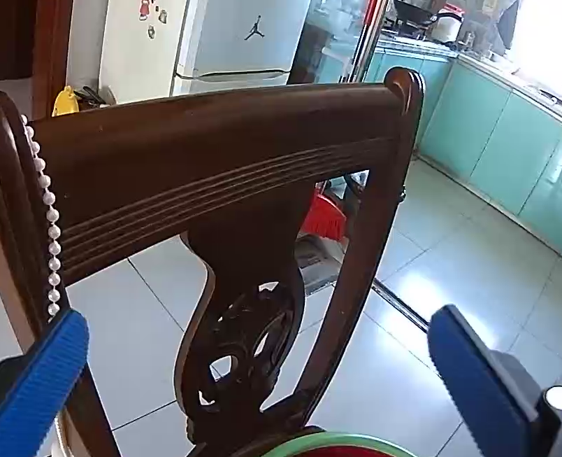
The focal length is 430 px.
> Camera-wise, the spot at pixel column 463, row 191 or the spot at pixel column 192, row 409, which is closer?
the spot at pixel column 192, row 409
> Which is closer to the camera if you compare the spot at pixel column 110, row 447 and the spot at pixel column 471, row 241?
the spot at pixel column 110, row 447
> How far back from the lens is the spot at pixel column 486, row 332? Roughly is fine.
1.6 meters
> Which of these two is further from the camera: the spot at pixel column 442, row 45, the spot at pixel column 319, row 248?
the spot at pixel column 442, row 45
